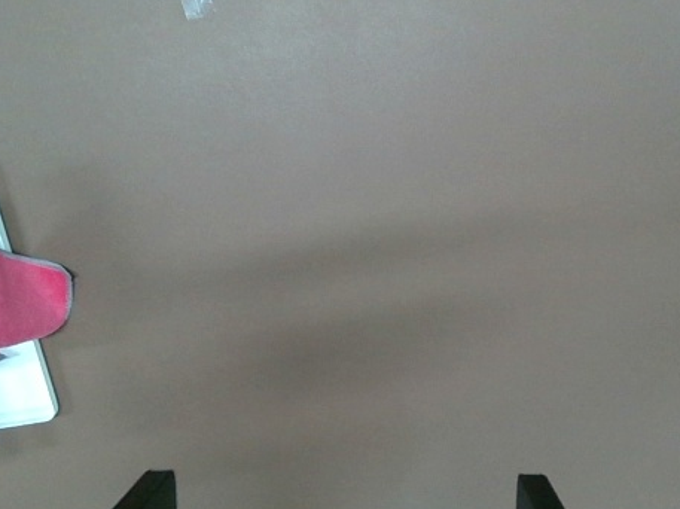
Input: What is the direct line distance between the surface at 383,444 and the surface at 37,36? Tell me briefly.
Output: Best guess: 46.3 cm.
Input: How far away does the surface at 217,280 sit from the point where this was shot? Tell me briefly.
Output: Close to 52.2 cm.
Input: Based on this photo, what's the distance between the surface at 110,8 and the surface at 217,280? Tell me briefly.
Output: About 23.5 cm.
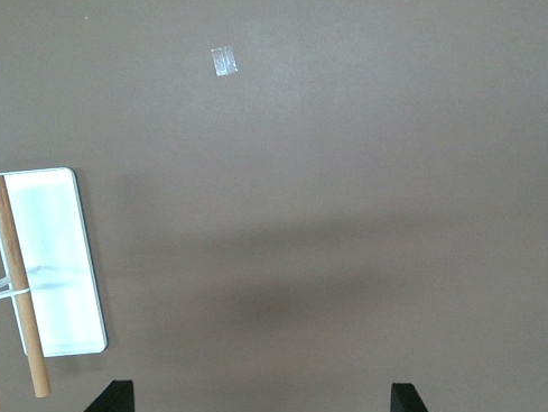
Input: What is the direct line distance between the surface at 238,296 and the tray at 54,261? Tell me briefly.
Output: Best guess: 23.1 cm.
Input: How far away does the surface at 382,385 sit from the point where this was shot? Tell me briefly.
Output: Close to 55.6 cm.
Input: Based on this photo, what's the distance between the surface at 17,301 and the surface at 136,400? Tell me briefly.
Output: About 21.9 cm.
